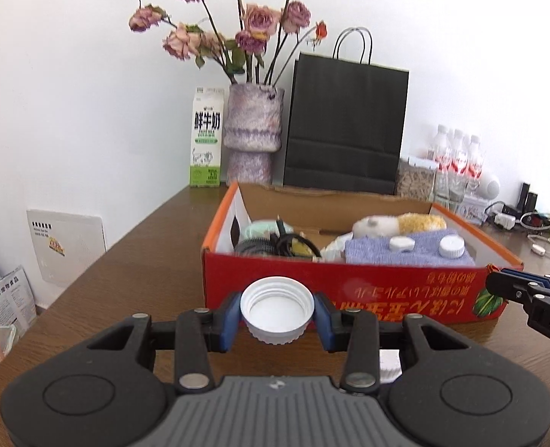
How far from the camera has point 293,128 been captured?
0.588 metres

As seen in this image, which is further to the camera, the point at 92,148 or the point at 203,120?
the point at 92,148

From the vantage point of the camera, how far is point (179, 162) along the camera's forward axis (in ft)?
2.414

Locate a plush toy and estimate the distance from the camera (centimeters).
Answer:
[398, 224], 37.0 centimeters

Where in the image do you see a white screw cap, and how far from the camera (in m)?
(277, 310), 0.131 m

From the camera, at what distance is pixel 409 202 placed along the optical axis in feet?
1.394

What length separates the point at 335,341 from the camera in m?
0.094

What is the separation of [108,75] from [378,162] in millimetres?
783

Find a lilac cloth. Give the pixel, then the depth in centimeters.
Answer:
[406,257], 26.8 centimeters

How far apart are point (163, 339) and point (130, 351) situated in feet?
0.077

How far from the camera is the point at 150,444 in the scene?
3.6 centimetres

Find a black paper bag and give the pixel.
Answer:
(345, 126)

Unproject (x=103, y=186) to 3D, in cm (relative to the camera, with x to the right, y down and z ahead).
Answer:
(-53.8, -11.9, 76.8)

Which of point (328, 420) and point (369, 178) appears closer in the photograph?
point (328, 420)

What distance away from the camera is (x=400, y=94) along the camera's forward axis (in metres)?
0.536

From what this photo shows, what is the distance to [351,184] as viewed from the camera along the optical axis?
620 mm

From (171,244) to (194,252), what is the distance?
4.2 centimetres

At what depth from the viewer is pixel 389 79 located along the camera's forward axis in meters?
0.533

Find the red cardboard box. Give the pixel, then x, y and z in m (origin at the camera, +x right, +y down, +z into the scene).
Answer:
(357, 289), at (0.064, 0.052, 0.212)

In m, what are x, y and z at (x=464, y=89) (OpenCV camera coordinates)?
(0.540, -0.386, 0.611)

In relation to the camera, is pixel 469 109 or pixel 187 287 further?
pixel 469 109

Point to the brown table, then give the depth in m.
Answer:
(136, 263), 0.310 m

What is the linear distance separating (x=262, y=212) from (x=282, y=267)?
233mm
